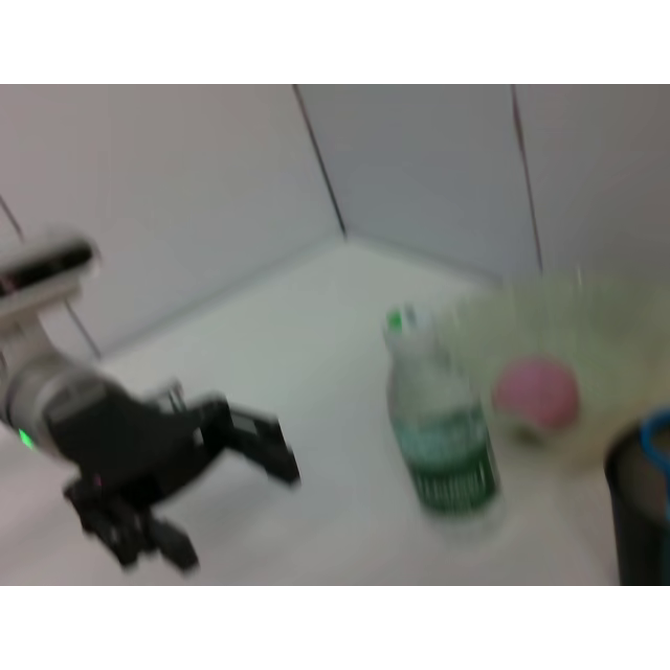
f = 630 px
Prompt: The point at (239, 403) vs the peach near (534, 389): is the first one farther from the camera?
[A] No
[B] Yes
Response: B

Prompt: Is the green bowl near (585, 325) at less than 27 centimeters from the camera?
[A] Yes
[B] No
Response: B

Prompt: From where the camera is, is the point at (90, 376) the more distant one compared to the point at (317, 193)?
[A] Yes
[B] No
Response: B

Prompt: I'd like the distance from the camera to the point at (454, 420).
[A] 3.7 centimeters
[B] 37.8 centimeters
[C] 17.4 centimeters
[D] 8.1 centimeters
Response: B

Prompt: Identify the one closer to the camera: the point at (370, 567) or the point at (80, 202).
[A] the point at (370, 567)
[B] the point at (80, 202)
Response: A

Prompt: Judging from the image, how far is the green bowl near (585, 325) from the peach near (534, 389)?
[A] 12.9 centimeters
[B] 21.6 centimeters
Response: A

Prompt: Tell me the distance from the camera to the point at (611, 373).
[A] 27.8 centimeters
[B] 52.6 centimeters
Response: B

